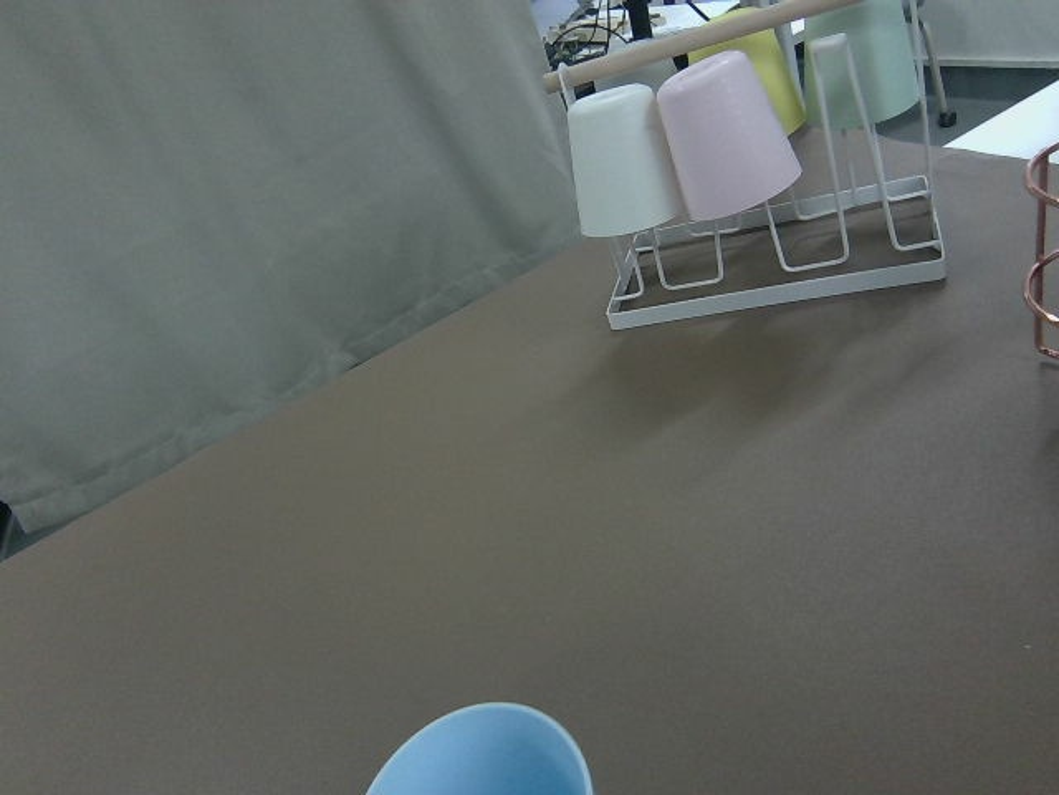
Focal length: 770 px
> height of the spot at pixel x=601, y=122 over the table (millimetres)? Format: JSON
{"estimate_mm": 152}
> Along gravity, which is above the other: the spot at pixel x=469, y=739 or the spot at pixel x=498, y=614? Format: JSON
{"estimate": "spot at pixel x=469, y=739"}
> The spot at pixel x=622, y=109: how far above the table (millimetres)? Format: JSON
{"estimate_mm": 155}
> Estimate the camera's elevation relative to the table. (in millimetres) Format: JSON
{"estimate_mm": 289}
